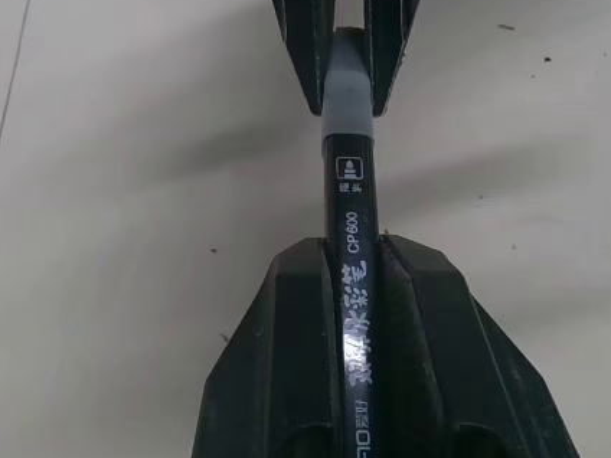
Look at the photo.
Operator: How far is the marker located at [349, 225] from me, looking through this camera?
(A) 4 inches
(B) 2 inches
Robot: A
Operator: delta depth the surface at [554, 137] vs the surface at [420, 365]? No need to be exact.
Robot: 4 inches
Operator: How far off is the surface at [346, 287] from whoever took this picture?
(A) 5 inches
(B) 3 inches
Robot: B
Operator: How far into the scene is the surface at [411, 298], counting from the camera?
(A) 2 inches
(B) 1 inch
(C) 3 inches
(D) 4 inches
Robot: C
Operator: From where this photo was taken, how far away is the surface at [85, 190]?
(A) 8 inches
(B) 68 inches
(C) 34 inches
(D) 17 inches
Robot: A
